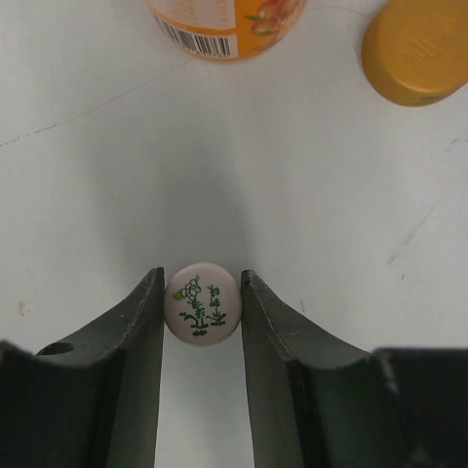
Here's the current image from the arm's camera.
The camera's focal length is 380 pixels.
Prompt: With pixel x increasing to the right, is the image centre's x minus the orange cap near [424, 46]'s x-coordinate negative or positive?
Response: negative

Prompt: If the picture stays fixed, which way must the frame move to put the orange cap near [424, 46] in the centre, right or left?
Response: right

